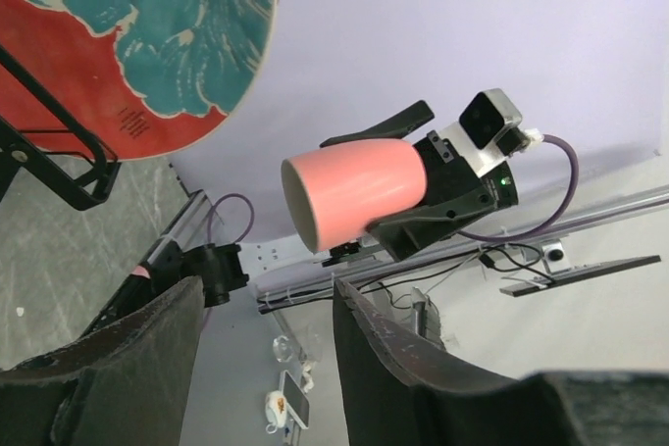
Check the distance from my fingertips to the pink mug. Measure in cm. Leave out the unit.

18.5

